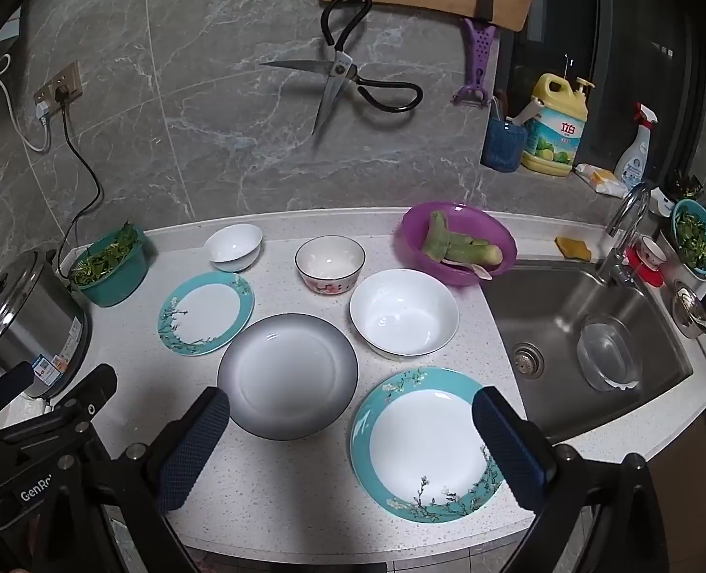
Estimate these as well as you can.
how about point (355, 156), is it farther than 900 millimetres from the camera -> no
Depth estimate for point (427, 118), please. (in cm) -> The camera is separated from point (427, 118) by 46.4 centimetres.
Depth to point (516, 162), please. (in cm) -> The distance between the lens and point (516, 162) is 52.5 centimetres.
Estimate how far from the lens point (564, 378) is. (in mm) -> The camera sees point (564, 378) at a depth of 602 millimetres.
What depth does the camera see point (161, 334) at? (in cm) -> Along the camera's viewing axis, point (161, 334) is 43.3 centimetres out.
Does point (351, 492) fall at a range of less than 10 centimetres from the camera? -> no
